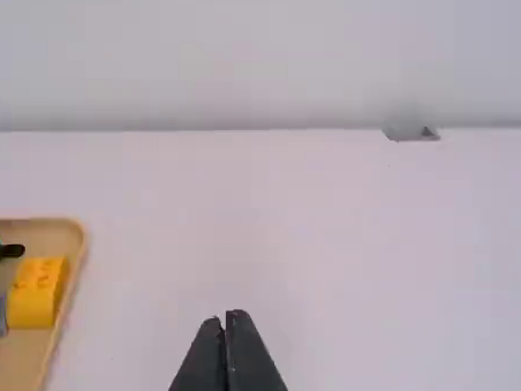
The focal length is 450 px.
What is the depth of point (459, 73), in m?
0.564
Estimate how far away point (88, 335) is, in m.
0.309
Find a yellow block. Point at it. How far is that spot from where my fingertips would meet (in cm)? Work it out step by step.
Where the fingertips would meet: at (226, 338), depth ≈ 9.5 cm
Yellow block: at (37, 292), depth ≈ 31.5 cm
Forward = object depth − fingertip depth = 31.5 − 9.5 = 22.0 cm
Right of the fingertips ≈ -13.2 cm
Down from the fingertips ≈ 4.8 cm
Total distance = √(forward² + right² + down²) = √(22.0² + (-13.2)² + 4.8²) = 26.1 cm
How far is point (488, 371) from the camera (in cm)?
28.9
